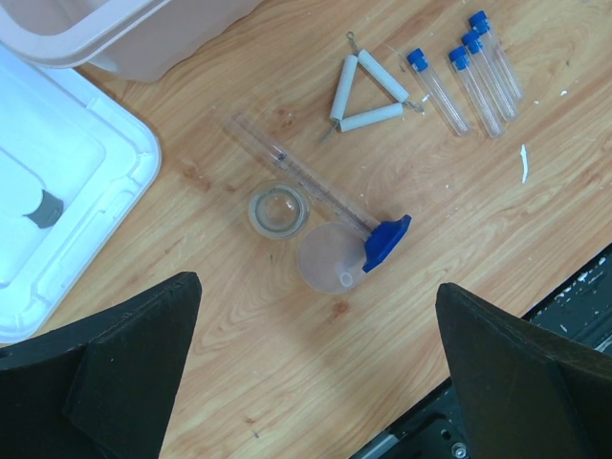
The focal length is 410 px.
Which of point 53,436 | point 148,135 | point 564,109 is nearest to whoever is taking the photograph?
point 53,436

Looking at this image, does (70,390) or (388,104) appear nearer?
(70,390)

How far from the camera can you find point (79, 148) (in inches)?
13.58

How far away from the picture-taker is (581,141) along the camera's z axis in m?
0.363

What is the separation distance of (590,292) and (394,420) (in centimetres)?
21.8

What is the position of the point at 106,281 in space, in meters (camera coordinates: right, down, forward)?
(-0.171, 0.045, 0.358)

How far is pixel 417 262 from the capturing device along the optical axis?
1.200ft

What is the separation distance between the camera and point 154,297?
4.50 inches

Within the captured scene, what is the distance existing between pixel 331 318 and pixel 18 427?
0.315 m

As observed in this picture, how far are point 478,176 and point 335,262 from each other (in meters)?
0.149

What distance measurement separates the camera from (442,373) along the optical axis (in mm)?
374

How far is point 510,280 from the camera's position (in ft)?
1.212

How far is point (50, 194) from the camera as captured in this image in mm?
347

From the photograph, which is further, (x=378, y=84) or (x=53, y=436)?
(x=378, y=84)

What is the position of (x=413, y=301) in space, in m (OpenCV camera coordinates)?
(0.097, 0.065, 0.368)

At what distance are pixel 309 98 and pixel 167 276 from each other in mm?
196

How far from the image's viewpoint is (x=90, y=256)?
34.8 centimetres

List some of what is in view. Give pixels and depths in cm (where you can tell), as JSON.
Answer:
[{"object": "white lid", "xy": [2, 191], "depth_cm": 34.6}, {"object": "small glass beaker", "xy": [278, 211]}, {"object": "graduated cylinder", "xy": [288, 163], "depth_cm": 35.5}]
